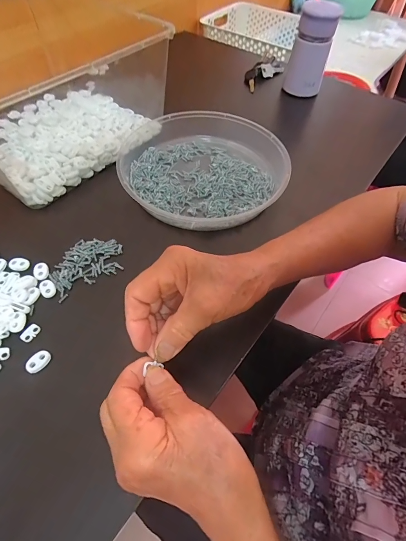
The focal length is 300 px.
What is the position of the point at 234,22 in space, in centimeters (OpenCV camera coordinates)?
(9.9, -77.7, 94.3)

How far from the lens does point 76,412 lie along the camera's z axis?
28.4 centimetres

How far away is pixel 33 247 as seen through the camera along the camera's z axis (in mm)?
387

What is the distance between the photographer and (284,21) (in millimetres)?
892

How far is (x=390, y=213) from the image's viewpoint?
296 millimetres

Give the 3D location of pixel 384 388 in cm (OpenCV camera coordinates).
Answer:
(14.9, 9.7, 24.7)

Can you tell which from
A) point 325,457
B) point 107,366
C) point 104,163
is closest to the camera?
point 325,457

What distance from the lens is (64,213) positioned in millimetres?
410

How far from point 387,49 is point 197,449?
4.531 ft

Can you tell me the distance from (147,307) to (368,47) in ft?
4.209

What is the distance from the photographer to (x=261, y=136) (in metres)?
0.470

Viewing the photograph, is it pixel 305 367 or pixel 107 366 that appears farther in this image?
pixel 305 367

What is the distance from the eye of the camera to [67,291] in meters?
0.335

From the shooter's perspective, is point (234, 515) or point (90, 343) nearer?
point (234, 515)

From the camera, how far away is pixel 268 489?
31.9 cm

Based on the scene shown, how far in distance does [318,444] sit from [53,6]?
0.792 metres

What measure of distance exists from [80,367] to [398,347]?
29.9cm

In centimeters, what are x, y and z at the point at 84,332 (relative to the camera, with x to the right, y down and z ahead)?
(-12.7, 6.6, 32.3)

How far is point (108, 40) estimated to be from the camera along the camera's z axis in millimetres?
648

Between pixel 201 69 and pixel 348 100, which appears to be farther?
pixel 201 69

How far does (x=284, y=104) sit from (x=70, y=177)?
0.469 metres

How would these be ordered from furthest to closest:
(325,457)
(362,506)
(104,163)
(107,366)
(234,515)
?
1. (104,163)
2. (107,366)
3. (325,457)
4. (362,506)
5. (234,515)

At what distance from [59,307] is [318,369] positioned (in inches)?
12.54
